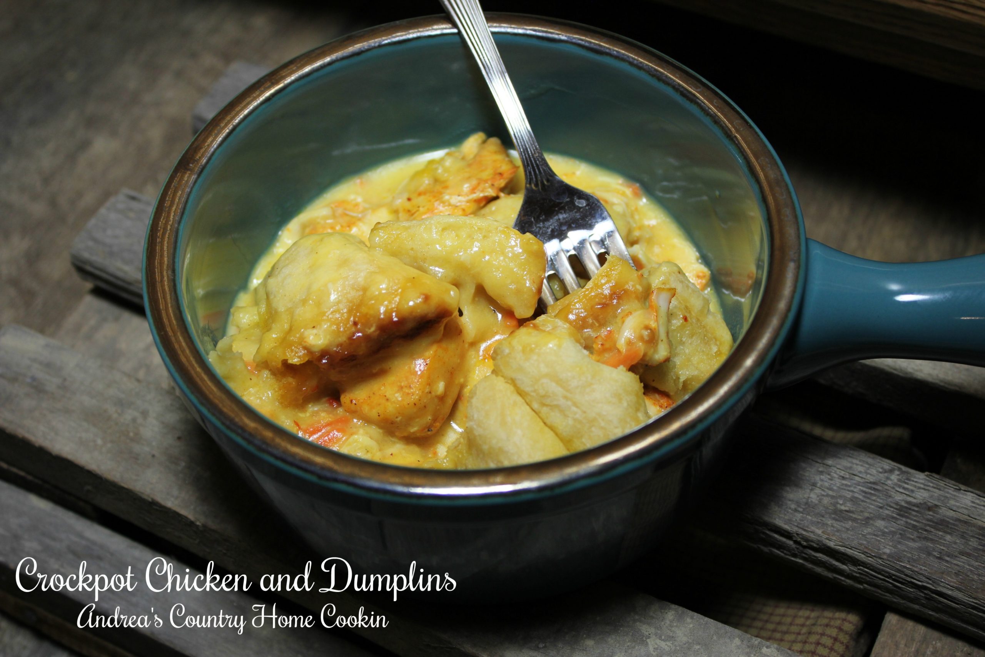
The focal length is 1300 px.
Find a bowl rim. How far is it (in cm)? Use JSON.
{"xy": [512, 477], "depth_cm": 23.7}
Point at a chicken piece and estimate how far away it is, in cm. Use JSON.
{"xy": [343, 301], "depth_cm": 27.0}
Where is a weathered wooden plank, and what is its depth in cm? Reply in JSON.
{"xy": [114, 245], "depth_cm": 36.2}
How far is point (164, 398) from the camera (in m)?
0.325
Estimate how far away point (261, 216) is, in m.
0.329
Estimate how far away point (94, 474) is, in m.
0.315
